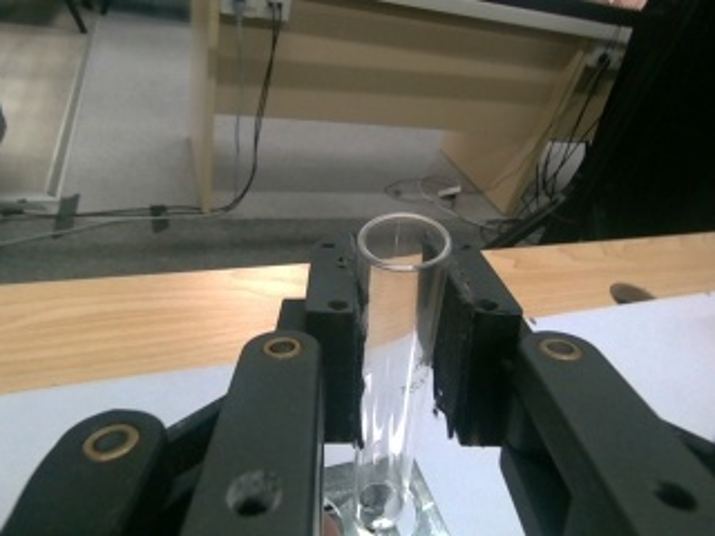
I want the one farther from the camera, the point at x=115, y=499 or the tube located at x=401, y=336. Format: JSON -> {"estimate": "tube located at x=401, y=336"}
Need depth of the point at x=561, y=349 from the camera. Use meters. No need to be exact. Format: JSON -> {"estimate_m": 0.08}
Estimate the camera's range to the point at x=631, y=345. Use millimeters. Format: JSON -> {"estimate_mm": 349}
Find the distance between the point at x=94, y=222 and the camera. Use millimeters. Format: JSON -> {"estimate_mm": 1395}
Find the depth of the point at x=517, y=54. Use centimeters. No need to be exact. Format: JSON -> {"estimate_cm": 154}
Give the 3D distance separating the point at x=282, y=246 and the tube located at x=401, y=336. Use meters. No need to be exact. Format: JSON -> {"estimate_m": 1.43}
